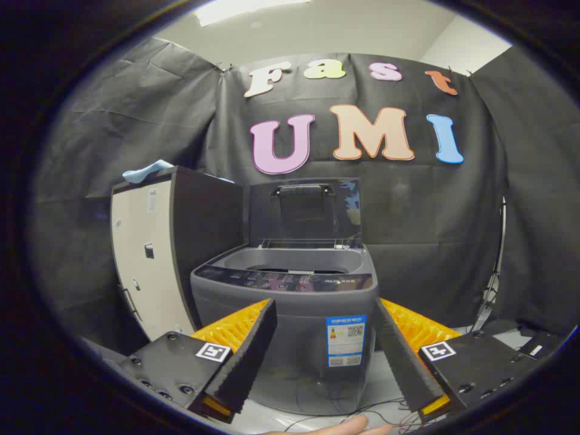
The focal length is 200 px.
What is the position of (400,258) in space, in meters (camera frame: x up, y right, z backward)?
(-0.194, 0.449, -0.710)

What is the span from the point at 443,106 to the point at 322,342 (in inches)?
49.85

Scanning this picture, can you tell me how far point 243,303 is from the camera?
0.270 meters

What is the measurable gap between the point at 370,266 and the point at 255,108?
1.051 m

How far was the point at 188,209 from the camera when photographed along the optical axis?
40.7cm

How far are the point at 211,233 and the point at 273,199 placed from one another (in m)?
0.231

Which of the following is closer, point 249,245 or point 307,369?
point 307,369

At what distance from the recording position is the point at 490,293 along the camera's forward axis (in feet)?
1.715

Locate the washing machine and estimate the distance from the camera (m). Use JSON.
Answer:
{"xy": [295, 319], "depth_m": 0.246}

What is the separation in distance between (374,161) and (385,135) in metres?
0.158

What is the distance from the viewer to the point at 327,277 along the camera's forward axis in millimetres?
303

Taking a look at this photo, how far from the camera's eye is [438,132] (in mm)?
671

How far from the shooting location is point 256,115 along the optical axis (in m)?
0.922

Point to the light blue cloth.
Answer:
(147, 171)

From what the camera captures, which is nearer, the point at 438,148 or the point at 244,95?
the point at 438,148

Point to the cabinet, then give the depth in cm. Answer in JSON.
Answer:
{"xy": [174, 241], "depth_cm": 35.3}

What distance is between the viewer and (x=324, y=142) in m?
0.808

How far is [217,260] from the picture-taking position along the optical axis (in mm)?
466

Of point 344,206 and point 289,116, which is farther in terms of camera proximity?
point 289,116

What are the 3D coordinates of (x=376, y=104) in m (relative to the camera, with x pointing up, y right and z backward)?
(0.661, 0.391, -0.764)
